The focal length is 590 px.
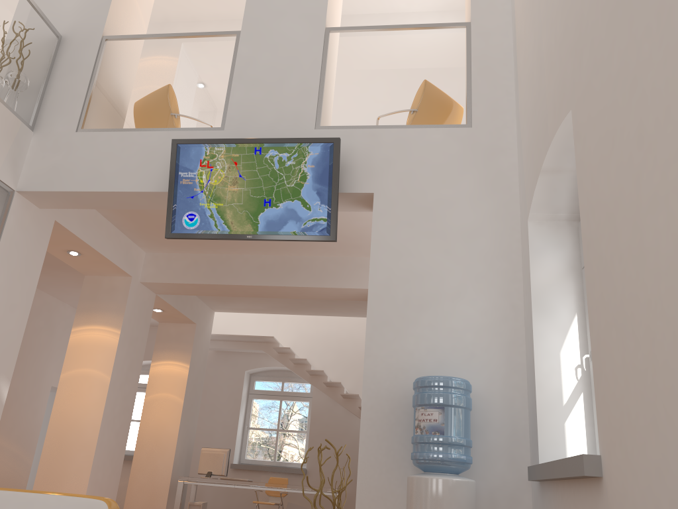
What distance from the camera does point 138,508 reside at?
835 centimetres

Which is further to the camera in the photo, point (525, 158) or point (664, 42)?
point (525, 158)

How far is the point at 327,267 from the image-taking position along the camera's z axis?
7.14 meters

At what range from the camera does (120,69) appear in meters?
5.54

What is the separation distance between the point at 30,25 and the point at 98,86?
0.76 meters

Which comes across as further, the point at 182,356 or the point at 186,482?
the point at 182,356

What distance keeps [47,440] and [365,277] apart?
4.05 m

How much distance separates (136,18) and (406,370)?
15.9ft

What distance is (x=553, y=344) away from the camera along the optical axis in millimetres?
3767

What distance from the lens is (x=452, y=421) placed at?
3.56m

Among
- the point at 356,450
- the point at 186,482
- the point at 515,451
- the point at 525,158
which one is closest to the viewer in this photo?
the point at 515,451

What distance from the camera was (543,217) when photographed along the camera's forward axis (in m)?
4.06

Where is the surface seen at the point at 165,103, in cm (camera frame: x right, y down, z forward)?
(-157, -136, 532)

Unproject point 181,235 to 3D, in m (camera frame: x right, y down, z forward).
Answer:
(-1.26, -0.15, 4.68)

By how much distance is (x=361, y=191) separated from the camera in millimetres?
4699

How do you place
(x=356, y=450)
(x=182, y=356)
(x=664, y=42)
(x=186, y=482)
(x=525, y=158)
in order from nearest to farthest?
(x=664, y=42)
(x=525, y=158)
(x=186, y=482)
(x=182, y=356)
(x=356, y=450)

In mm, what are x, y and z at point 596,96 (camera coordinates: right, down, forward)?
(1081, -664, 2468)

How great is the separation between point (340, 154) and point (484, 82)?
1.35 meters

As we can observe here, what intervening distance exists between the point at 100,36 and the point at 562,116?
457cm

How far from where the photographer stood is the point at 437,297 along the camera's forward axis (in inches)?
169

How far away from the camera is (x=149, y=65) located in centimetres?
551

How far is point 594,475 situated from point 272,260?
538 centimetres

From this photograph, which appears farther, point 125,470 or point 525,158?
point 125,470
